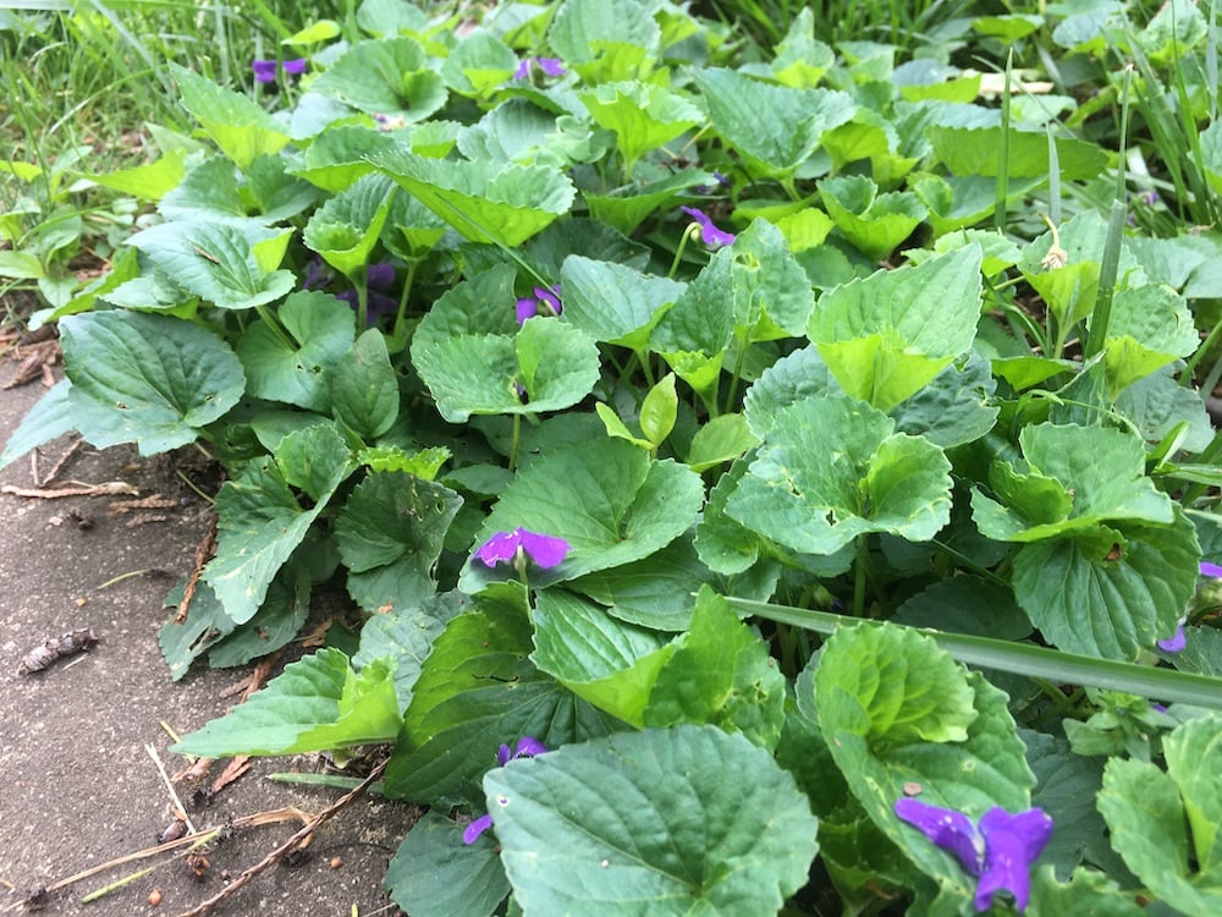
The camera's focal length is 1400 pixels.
How wide must the gripper open to fit around the purple petal near (945, 830)?
=> approximately 7 millimeters
So how long's the purple petal near (945, 830)?
=> approximately 19 millimeters
Estimate, in the real 3D scene, the distance from the purple petal near (945, 830) to the fallen pine needle near (170, 786).
=> approximately 194 millimeters
